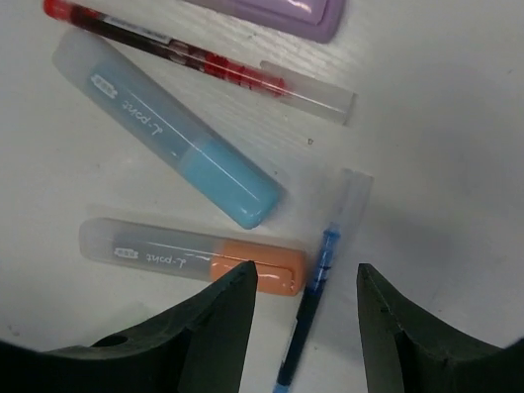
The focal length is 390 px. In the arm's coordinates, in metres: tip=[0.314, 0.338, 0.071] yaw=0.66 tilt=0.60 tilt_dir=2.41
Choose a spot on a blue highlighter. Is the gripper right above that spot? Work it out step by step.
Blue highlighter: at (104, 74)
Going straight down, the gripper lands at: (320, 235)
Offset right in the image ≈ -0.094 m
Offset up in the image ≈ 0.076 m
Image right, in the arm's axes = (cos(yaw), sin(yaw)) = (cos(0.66), sin(0.66)) = (0.790, 0.613)
Image up, in the arm's axes = (-sin(yaw), cos(yaw)) = (-0.613, 0.790)
Move = offset right * image right + offset up * image up = -0.094 * (0.790, 0.613) + 0.076 * (-0.613, 0.790) = (-0.121, 0.002) m
New position = tip + move = (0.314, 0.338) + (-0.121, 0.002) = (0.193, 0.340) m
Distance to move = sqrt((-0.121)^2 + 0.002^2) = 0.121 m
Lined up (within 0.02 m)? 0.121 >= 0.02, so no
